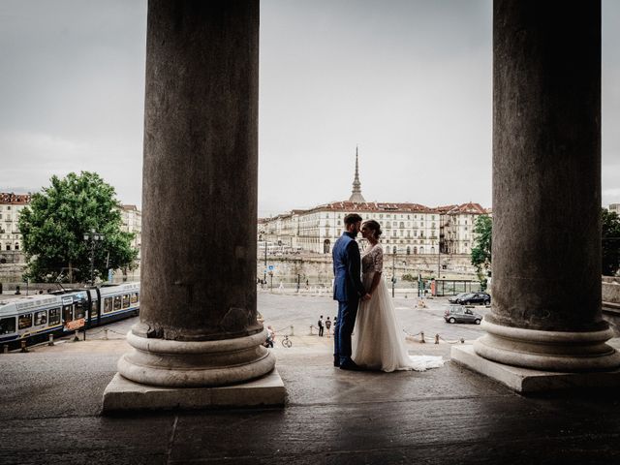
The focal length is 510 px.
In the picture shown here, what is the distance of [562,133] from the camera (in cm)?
488

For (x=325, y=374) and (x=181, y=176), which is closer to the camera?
(x=181, y=176)

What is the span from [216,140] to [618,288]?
10.6 meters

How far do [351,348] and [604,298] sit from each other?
27.3 feet

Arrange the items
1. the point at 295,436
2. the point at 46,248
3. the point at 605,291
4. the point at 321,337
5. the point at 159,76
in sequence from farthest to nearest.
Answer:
the point at 46,248, the point at 321,337, the point at 605,291, the point at 159,76, the point at 295,436

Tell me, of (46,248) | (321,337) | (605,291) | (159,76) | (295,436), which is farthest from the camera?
(46,248)

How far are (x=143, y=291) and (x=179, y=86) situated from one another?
1.78m

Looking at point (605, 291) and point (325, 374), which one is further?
point (605, 291)

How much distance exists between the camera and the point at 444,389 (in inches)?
193

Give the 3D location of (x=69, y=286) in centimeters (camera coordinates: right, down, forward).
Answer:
(-2358, 527, 4953)

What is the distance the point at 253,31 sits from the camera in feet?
14.7

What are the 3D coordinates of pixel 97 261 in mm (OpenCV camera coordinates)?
(-21712, 2918, 51625)

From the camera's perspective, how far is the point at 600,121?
198 inches

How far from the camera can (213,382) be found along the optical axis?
415 cm

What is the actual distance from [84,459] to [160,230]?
182 cm

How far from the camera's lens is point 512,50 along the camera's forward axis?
5137 millimetres

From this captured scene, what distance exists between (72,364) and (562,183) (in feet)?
18.8

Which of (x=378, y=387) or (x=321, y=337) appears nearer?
(x=378, y=387)

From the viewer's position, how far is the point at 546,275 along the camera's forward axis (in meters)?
4.90

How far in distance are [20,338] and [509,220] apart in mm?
26634

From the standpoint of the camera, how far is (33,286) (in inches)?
2191

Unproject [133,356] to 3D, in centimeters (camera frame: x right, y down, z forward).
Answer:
(-154, 107, 439)

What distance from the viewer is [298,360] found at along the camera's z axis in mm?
6500
